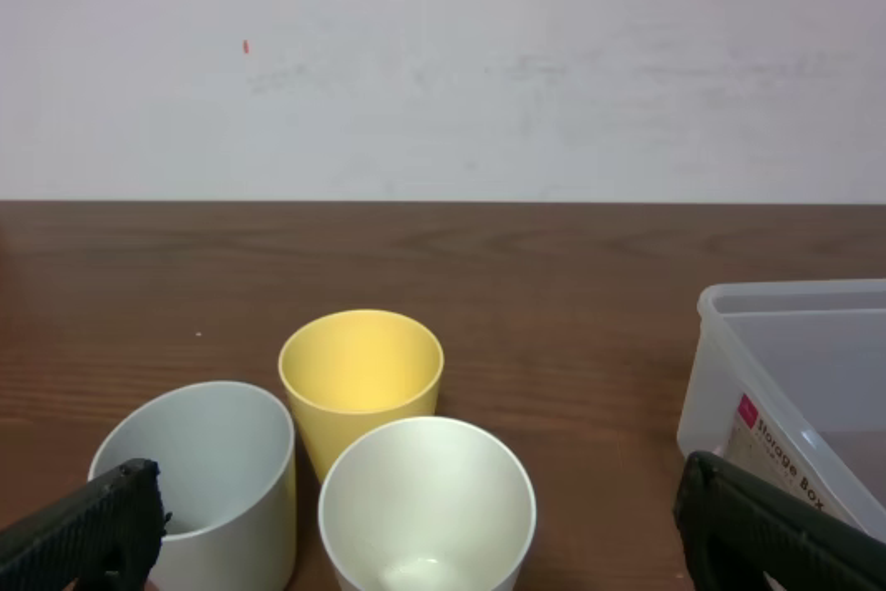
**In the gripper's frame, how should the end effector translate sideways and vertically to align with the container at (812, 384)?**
227 mm right and 105 mm down.

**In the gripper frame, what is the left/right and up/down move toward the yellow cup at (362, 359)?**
25 mm left and 90 mm down.

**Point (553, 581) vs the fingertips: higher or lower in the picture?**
Lower.

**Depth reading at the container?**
About 299 mm.

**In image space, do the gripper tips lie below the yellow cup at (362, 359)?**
Yes.

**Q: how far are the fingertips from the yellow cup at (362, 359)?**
About 202 mm.

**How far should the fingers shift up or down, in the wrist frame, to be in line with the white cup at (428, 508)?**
116 mm down.

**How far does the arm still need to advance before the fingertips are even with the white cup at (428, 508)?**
About 100 mm.

